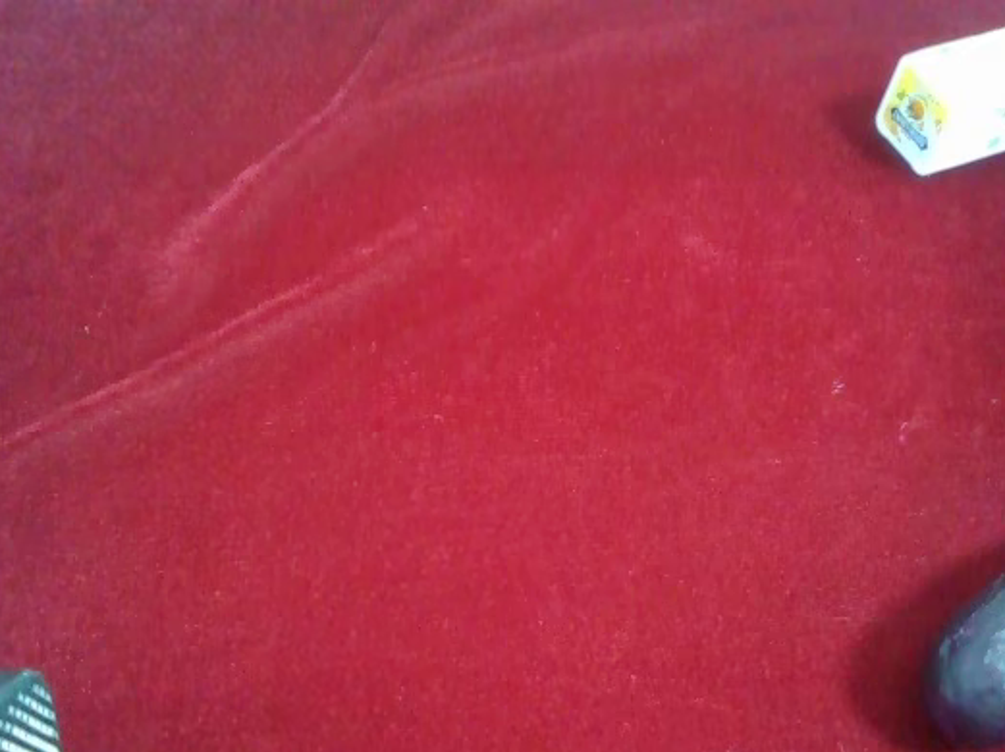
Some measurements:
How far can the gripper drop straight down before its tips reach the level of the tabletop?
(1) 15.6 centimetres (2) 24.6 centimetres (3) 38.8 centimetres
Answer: 2
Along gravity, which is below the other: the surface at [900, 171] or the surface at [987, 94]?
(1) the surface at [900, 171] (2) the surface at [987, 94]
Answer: 1
